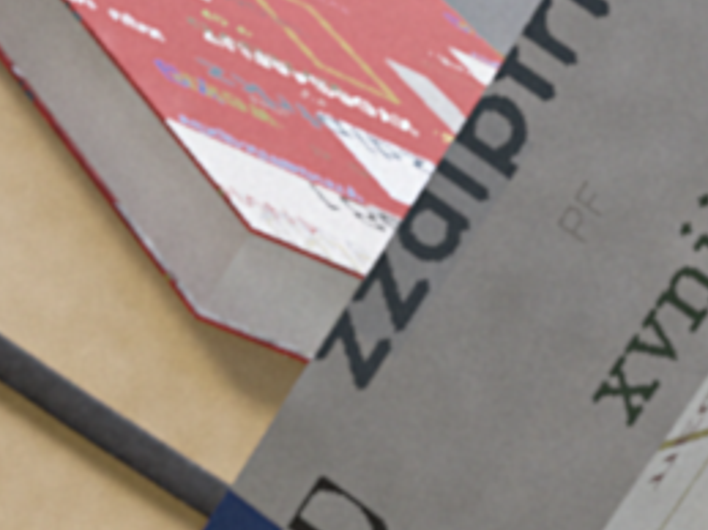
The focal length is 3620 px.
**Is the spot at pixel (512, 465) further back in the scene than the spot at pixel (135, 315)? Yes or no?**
no

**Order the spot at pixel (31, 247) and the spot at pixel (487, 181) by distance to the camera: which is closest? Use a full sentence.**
Of the spot at pixel (31, 247) and the spot at pixel (487, 181), the shallower in depth is the spot at pixel (487, 181).

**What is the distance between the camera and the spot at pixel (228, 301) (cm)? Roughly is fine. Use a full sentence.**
The estimated depth of the spot at pixel (228, 301) from the camera is 51 centimetres.

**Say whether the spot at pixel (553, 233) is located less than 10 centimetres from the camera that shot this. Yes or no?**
no

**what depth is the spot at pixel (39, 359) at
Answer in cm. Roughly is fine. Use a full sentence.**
Along the camera's viewing axis, the spot at pixel (39, 359) is 43 centimetres out.

